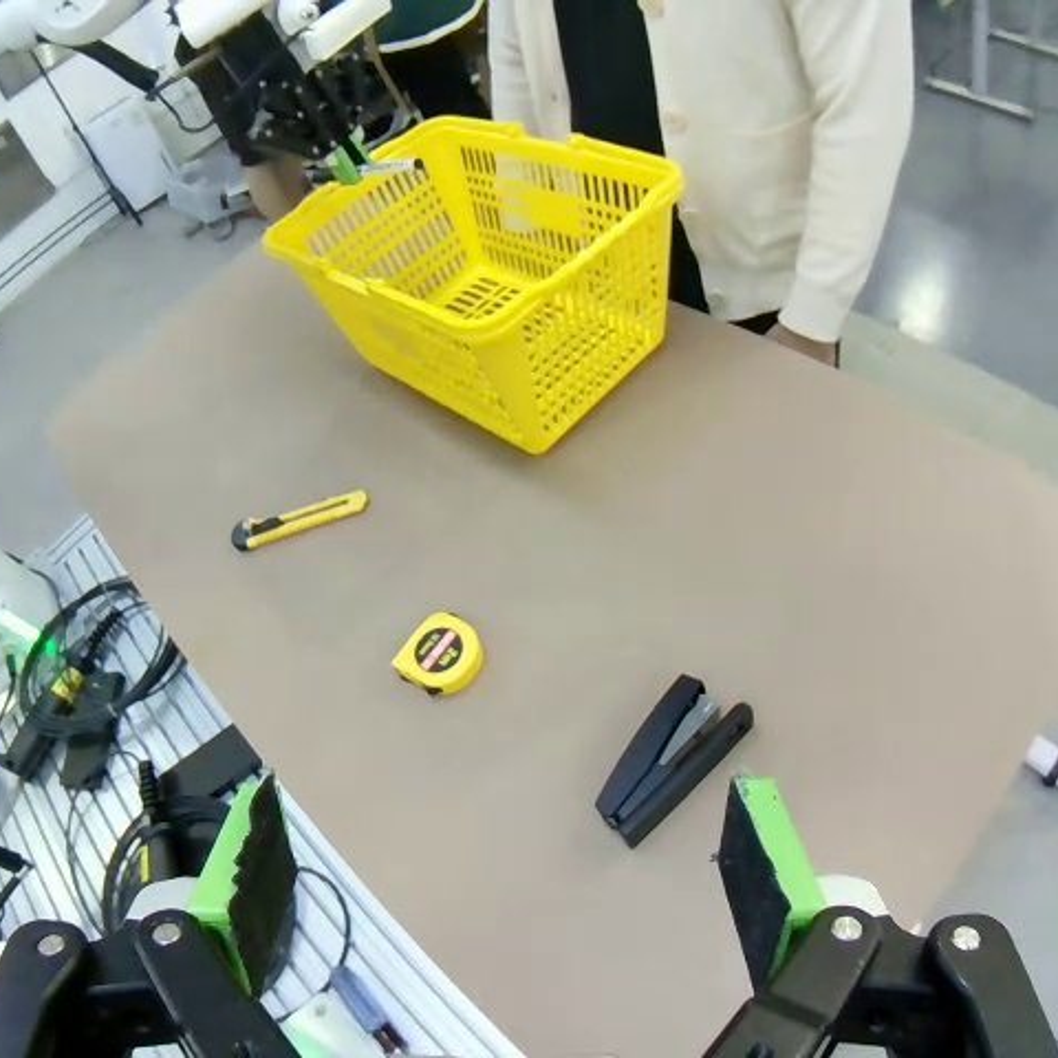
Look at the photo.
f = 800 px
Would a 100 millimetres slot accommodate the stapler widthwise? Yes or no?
Yes

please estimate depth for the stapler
The stapler sits about 512 millimetres away.

